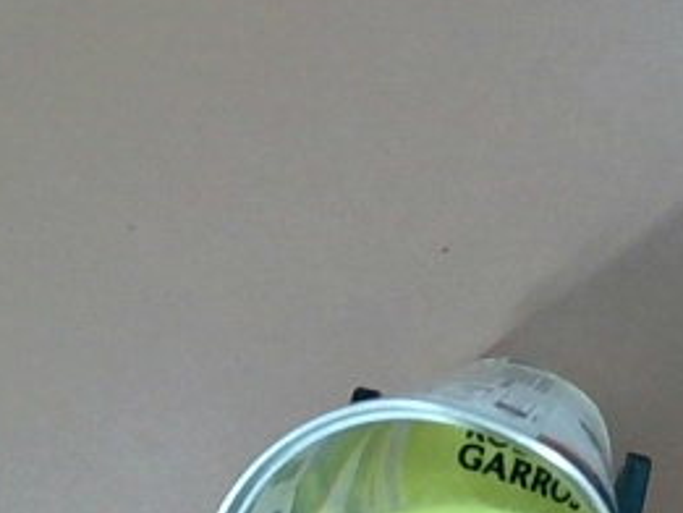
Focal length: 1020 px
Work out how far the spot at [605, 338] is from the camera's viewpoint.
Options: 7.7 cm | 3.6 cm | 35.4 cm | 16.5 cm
35.4 cm
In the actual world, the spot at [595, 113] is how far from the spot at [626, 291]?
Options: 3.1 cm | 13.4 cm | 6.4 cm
6.4 cm
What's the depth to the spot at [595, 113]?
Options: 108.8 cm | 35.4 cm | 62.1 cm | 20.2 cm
35.4 cm
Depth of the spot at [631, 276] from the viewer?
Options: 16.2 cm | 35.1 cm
35.1 cm
